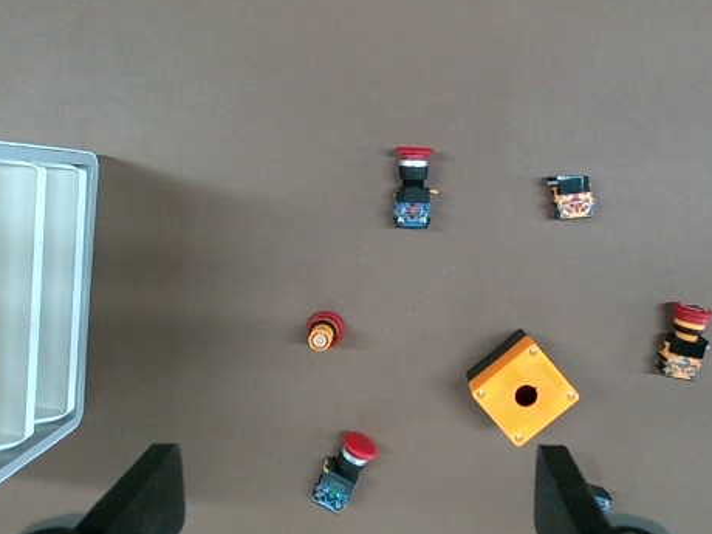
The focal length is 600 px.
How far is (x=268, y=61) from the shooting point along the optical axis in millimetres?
604

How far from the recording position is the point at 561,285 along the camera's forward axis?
608mm

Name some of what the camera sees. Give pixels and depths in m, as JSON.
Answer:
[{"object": "red-capped button", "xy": [347, 474], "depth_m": 0.629}]

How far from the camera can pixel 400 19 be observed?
23.18 inches

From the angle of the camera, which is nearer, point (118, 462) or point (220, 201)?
point (220, 201)

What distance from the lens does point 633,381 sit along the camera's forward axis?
614mm

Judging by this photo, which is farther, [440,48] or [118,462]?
[118,462]

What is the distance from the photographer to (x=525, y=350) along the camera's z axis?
0.556 metres

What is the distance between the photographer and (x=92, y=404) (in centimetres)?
66.4

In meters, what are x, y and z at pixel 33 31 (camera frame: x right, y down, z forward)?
(-0.318, -0.234, 0.619)

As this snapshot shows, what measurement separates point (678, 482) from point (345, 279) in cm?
42.4

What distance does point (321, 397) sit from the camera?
0.643m

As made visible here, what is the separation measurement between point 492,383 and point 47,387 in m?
0.439

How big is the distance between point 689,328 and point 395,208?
0.318 metres

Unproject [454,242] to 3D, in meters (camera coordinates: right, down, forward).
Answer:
(0.102, -0.025, 0.611)

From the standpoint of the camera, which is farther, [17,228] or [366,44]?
[366,44]

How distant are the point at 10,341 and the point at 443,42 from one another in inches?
19.13

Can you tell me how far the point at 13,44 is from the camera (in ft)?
2.041
